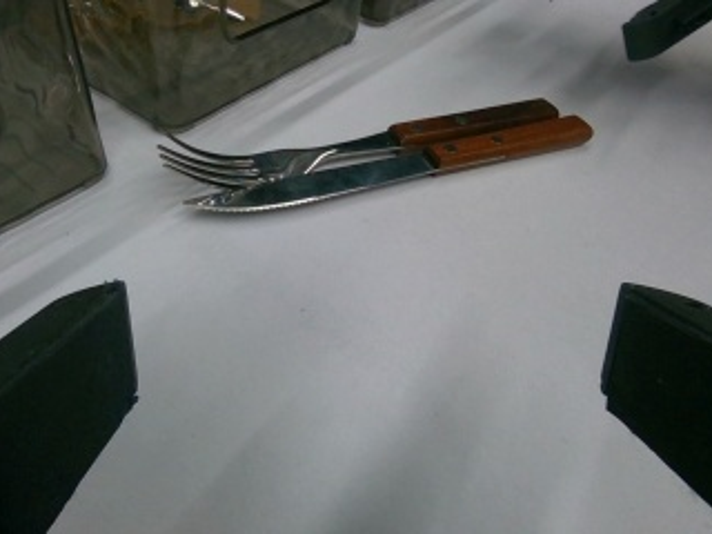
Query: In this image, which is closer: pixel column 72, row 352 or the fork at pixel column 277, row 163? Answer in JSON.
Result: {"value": "pixel column 72, row 352"}
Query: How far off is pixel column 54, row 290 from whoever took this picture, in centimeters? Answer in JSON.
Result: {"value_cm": 14.8}
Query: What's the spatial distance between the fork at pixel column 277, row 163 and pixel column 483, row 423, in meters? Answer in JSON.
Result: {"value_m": 0.127}
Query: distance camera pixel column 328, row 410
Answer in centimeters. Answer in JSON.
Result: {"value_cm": 14.1}
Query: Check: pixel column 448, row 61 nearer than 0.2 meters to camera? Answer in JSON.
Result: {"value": false}
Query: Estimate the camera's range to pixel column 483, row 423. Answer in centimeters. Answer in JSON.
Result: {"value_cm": 14.7}
